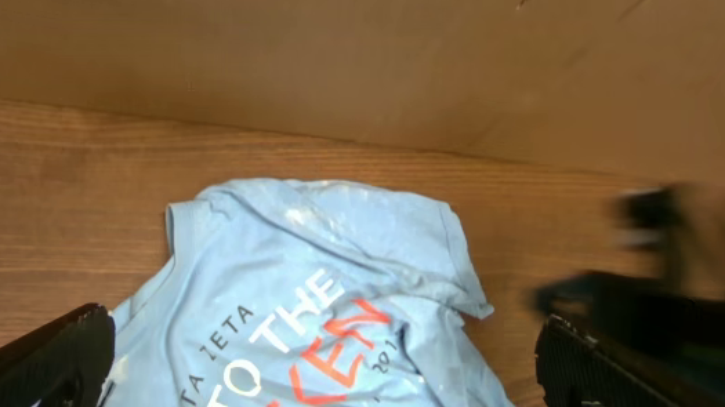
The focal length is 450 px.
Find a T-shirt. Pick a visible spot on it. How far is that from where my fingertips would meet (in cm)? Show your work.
Where the fingertips would meet: at (325, 330), depth: about 9.5 cm
T-shirt: at (292, 320), depth: about 40.9 cm
Ahead = object depth - fingertip depth = 40.9 - 9.5 = 31.4 cm
Right of the fingertips: about -3.4 cm
Down from the fingertips: about 10.3 cm
Straight-line distance = sqrt(ahead^2 + right^2 + down^2) = sqrt(31.4^2 + (-3.4)^2 + 10.3^2) = 33.2 cm
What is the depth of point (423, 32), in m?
0.372
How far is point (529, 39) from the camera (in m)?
0.387
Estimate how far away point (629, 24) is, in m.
0.376
